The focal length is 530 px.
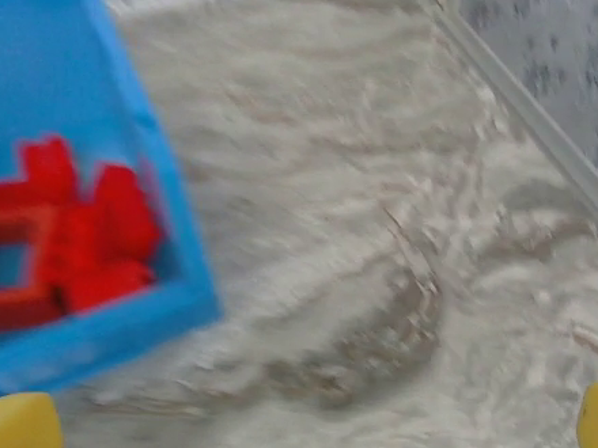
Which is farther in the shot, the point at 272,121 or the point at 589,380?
the point at 272,121

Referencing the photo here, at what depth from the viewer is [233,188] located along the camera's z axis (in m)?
0.372

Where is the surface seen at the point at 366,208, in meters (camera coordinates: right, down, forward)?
(0.046, -0.011, 0.362)

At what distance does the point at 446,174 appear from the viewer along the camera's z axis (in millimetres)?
383

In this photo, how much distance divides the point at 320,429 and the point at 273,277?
9.5 centimetres

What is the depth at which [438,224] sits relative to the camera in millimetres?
354

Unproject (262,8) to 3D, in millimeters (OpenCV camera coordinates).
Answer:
(-35, -212, 518)

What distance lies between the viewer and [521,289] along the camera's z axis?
0.323m

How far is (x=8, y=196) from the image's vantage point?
332 mm

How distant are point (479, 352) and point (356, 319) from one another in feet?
0.233

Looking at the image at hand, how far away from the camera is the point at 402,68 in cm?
46.1

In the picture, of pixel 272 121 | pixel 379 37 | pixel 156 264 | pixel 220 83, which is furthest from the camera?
pixel 379 37

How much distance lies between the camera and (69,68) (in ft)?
1.218

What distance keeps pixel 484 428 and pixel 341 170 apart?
194 mm

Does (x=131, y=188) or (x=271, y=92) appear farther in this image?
(x=271, y=92)

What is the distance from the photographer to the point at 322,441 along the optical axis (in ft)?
0.879

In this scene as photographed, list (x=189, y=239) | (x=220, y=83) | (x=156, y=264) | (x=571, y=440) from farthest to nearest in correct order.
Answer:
(x=220, y=83), (x=156, y=264), (x=571, y=440), (x=189, y=239)

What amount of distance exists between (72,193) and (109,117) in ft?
0.297

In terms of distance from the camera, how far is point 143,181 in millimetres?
321

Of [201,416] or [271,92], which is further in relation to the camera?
[271,92]

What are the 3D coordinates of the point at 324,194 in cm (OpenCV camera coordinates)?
(1.8, -2.0, 37.0)

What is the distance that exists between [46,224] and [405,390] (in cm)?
22.1

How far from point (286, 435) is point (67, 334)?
0.117 meters
